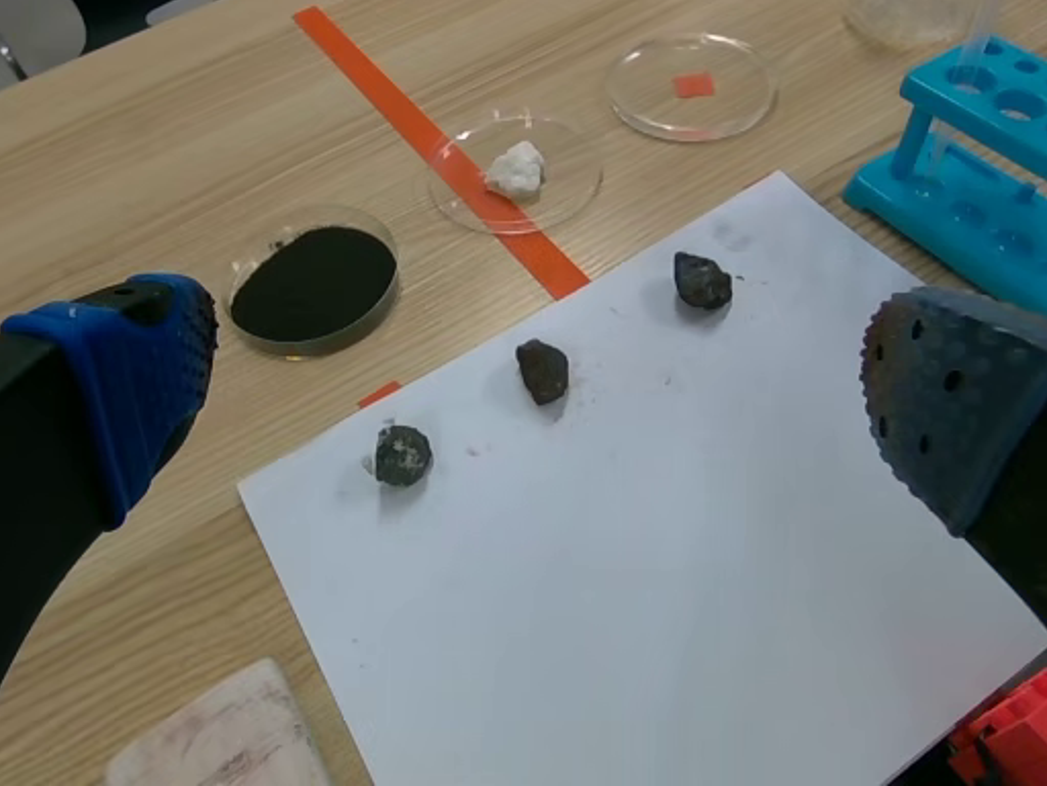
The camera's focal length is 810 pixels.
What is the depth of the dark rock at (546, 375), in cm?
33.2
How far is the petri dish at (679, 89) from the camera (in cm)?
44.8
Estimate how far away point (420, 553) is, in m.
0.304
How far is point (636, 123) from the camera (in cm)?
44.3
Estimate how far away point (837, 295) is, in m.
0.354
